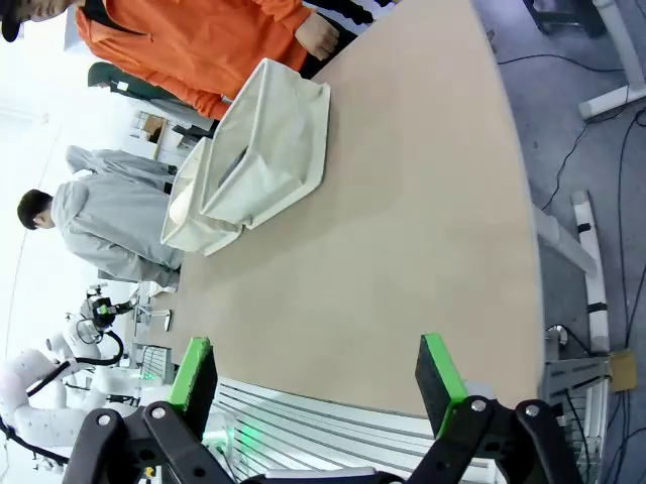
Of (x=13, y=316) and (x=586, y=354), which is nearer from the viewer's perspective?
(x=586, y=354)

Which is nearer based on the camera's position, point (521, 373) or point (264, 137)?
point (521, 373)

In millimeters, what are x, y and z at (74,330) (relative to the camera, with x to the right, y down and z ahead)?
(-840, 273, 1011)

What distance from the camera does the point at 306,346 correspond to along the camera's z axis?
1.667 feet

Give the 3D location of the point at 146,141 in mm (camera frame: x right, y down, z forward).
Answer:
(-2375, -1445, 4381)

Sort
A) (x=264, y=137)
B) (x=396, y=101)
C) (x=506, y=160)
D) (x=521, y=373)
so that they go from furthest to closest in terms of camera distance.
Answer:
(x=264, y=137) → (x=396, y=101) → (x=506, y=160) → (x=521, y=373)

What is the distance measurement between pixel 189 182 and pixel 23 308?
4588mm

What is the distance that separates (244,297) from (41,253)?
4.970m

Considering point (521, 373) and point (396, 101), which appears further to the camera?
point (396, 101)

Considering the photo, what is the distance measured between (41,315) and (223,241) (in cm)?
470.3

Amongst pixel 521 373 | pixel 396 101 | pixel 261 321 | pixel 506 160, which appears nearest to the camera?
pixel 521 373

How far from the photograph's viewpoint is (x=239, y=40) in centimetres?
75.1

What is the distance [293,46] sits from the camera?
803 millimetres

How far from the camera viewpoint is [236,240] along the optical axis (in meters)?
0.827

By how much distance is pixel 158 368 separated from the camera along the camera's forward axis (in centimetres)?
216.2

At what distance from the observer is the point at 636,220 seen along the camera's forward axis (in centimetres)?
78.7

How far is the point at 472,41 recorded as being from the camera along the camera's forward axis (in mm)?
361

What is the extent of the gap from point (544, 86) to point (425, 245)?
1.197m

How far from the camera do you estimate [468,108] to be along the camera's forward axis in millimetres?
354

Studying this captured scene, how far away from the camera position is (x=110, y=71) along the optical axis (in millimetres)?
2093

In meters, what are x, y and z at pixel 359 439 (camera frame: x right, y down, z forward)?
(0.060, 0.320, 0.558)

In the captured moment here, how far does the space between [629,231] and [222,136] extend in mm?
1138

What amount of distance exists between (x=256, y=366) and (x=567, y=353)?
2.949ft
